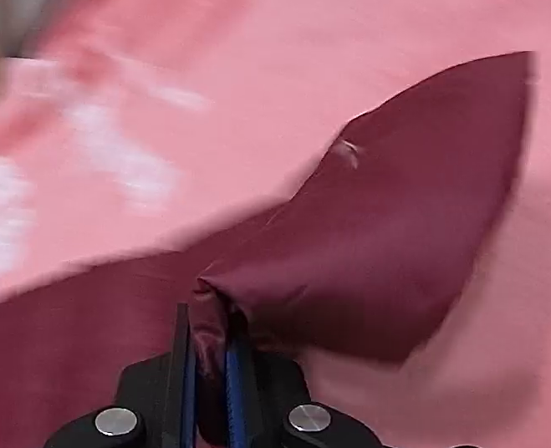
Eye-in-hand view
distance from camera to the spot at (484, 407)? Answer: About 13.8 cm from the camera.
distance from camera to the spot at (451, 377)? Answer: About 14.8 cm from the camera.
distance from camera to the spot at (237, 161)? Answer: About 25.7 cm from the camera.
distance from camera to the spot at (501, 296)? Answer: About 15.9 cm from the camera.
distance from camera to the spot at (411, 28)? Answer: About 27.3 cm from the camera.
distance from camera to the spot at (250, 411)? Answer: About 7.9 cm from the camera.
